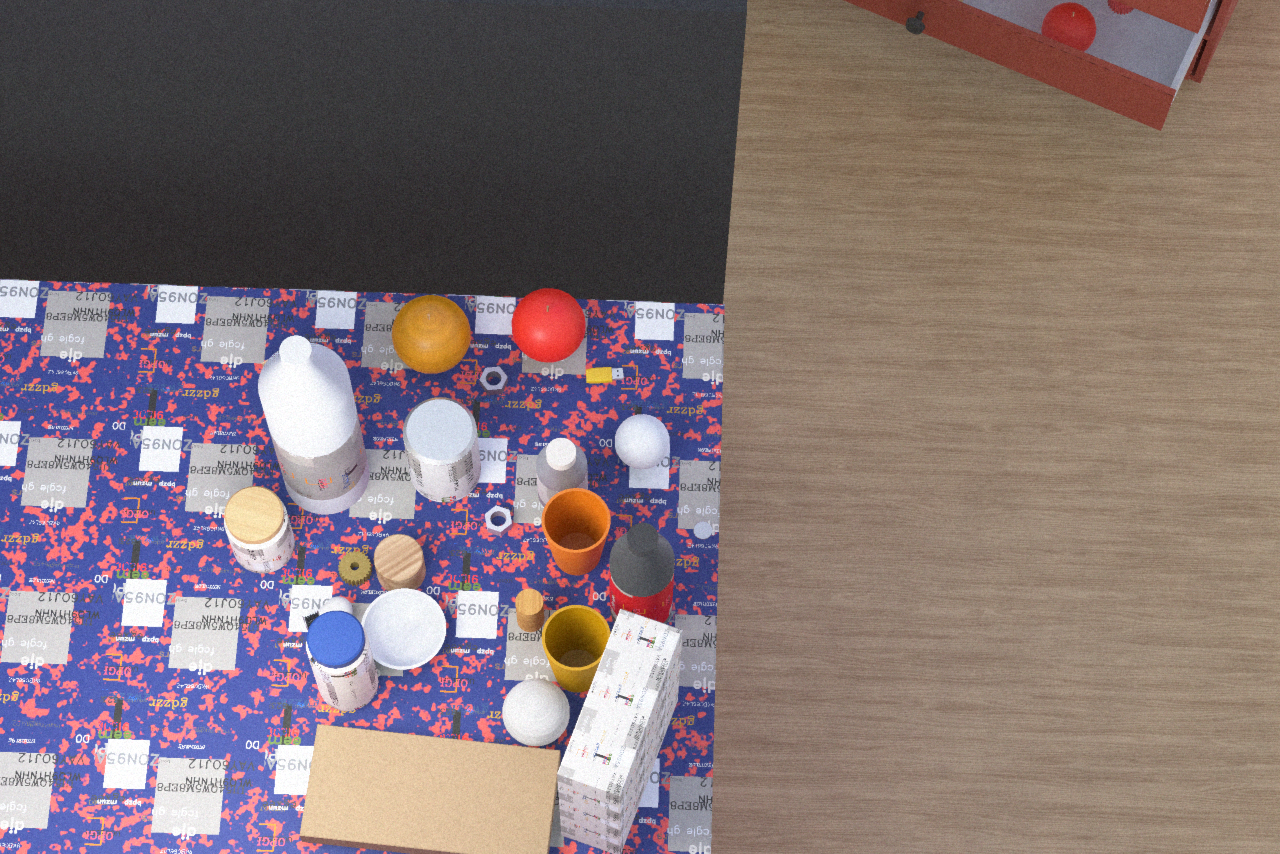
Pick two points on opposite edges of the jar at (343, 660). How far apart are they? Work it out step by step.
Physical span ≈ 5.8 cm
Edge pixels: (312, 668), (371, 653)
Span in the image = sqrt((371 - 312)^2 + (668 - 653)^2) = 61 px
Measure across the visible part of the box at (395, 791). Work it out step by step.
Physical span ≈ 24.1 cm
Edge pixels: (308, 782), (553, 809)
Span in the image = sqrt((553 - 308)^2 + (809 - 782)^2) = 246 px
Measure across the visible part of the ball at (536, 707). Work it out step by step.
Physical span ≈ 6.4 cm
Edge pixels: (536, 679), (536, 745)
Span in the image = 745 - 679 = 66 px
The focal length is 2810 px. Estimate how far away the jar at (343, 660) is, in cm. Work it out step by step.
Distance = focal length * physical span / span in the image = 2810 * 5.8 / 61 = 267.2 cm
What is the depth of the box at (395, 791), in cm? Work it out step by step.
Distance = focal length * physical span / span in the image = 2810 * 24.1 / 246 = 275.3 cm
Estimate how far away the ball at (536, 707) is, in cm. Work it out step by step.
Distance = focal length * physical span / span in the image = 2810 * 6.4 / 66 = 272.5 cm
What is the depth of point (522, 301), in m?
2.923
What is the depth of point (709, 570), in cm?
287.1
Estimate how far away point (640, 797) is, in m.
2.761
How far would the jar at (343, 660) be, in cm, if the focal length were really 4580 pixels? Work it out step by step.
Distance = focal length * physical span / span in the image = 4580 * 5.8 / 61 = 435.5 cm
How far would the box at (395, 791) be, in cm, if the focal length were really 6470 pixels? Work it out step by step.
Distance = focal length * physical span / span in the image = 6470 * 24.1 / 246 = 633.8 cm
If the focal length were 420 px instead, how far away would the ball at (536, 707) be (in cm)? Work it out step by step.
Distance = focal length * physical span / span in the image = 420 * 6.4 / 66 = 40.7 cm
